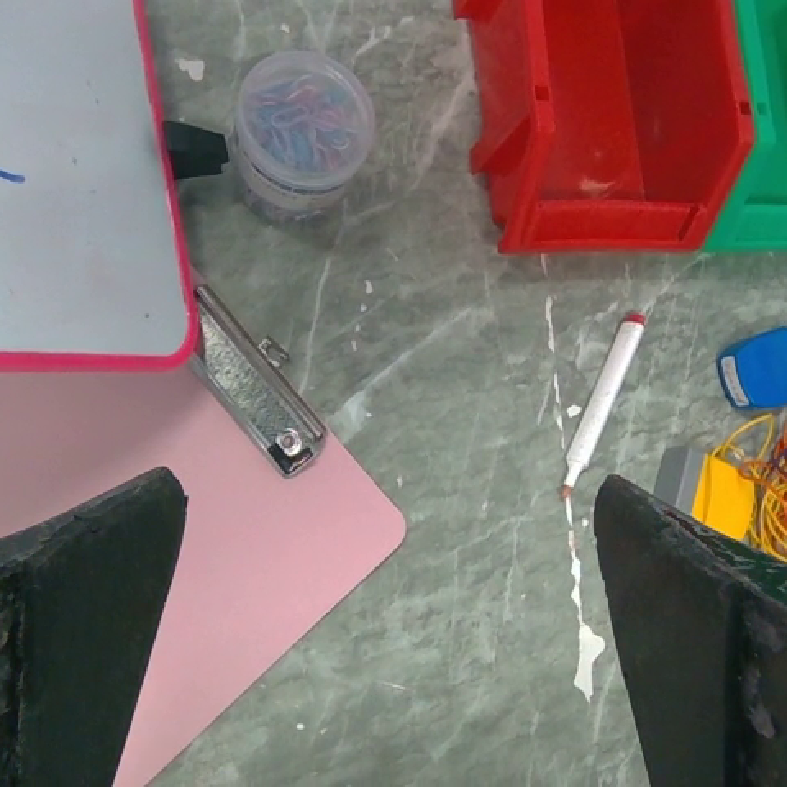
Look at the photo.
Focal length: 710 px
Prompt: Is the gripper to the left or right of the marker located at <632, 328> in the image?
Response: Left.

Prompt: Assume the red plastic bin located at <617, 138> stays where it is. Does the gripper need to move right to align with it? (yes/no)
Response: Yes.

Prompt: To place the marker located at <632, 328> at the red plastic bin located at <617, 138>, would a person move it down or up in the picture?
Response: Up.

